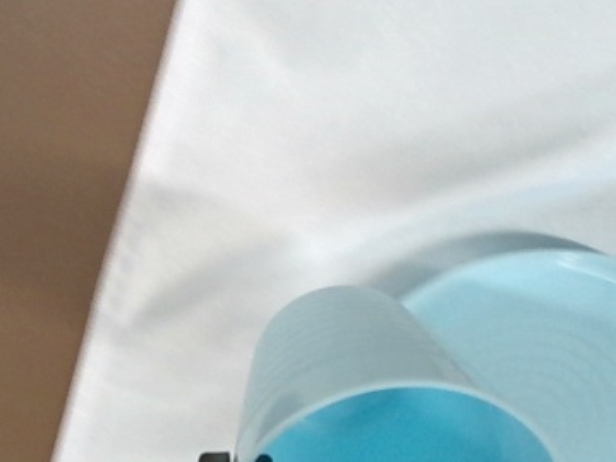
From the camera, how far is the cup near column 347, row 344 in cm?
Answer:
17.3 cm
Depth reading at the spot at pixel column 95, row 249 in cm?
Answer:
29.1 cm
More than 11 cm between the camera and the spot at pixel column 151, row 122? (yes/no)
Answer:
yes
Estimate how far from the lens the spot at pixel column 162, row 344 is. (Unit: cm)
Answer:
30.2 cm
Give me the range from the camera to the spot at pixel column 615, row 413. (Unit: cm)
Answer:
30.6 cm
